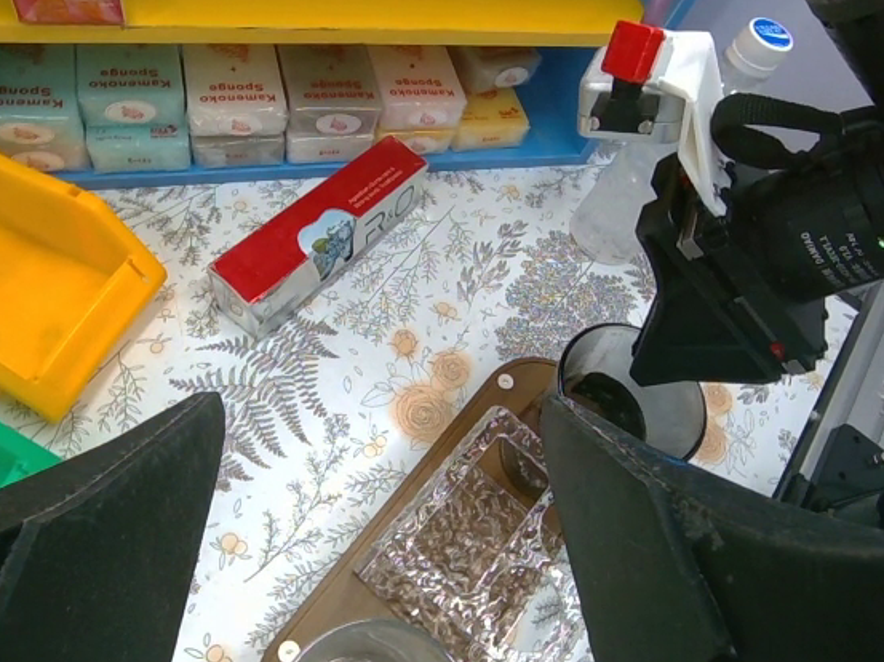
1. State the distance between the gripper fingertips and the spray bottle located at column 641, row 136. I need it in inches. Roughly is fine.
7 in.
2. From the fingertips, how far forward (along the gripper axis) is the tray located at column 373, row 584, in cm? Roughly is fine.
About 4 cm.
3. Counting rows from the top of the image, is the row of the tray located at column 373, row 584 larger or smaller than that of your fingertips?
Larger.
